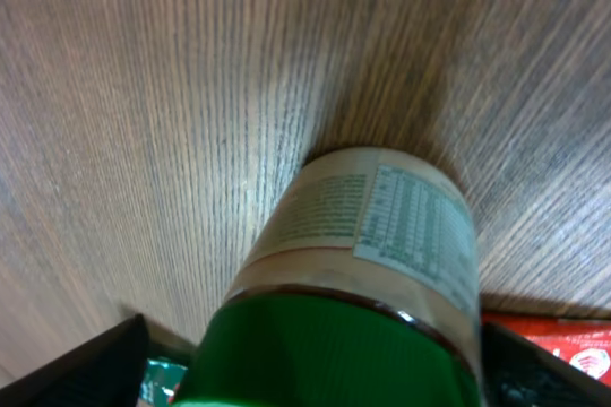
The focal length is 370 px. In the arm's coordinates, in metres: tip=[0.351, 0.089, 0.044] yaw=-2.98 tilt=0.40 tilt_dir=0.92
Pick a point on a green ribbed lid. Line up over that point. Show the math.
Green ribbed lid: at (297, 349)
Where the gripper would land: (356, 204)
Offset right in the picture ≈ 0.002 m
Offset up in the picture ≈ 0.027 m, ignoring height (the point only appears below the landing spot because of the viewpoint)
Picture right, in the arm's axes = (cos(yaw), sin(yaw)) = (cos(-2.98), sin(-2.98)) = (-0.987, -0.161)
Picture up, in the arm's axes = (-sin(yaw), cos(yaw)) = (0.161, -0.987)
Move = offset right × picture right + offset up × picture up = 0.002 × (-0.987, -0.161) + 0.027 × (0.161, -0.987) = (0.002, -0.027) m
New position = tip + move = (0.351, 0.089) + (0.002, -0.027) = (0.353, 0.062) m
Distance to move = √(0.002² + (-0.027)²) = 0.027 m
Lined up before the move (within 0.02 m)? 0.027 ≥ 0.02, so no
